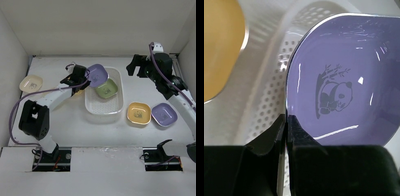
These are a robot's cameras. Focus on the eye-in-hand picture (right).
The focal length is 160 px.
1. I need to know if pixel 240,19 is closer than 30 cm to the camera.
yes
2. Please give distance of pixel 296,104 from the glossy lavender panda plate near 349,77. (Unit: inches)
2.4 in
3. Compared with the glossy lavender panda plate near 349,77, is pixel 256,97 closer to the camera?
no
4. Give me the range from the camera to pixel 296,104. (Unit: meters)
0.152 m
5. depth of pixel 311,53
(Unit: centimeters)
13.4 cm
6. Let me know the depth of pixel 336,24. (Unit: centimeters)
12.0 cm
